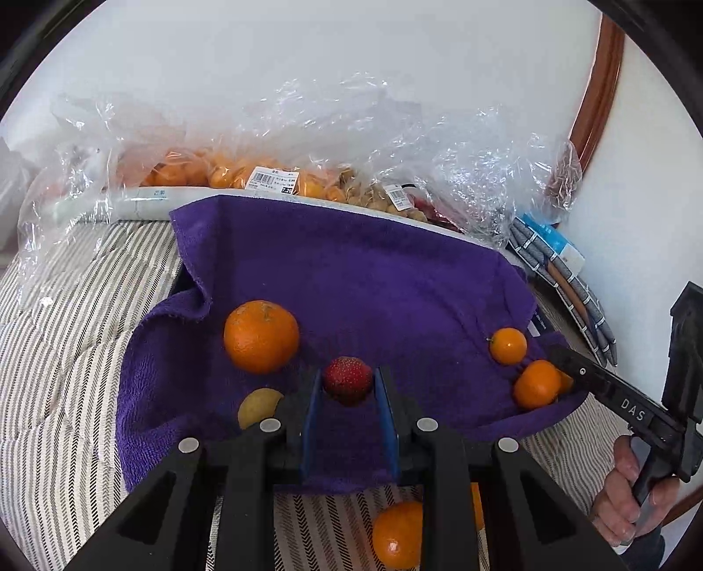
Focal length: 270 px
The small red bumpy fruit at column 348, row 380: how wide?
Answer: 2.1 cm.
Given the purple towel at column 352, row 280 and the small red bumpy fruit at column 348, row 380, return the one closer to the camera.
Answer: The small red bumpy fruit.
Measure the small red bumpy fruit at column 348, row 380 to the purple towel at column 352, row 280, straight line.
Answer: 12.4 cm.
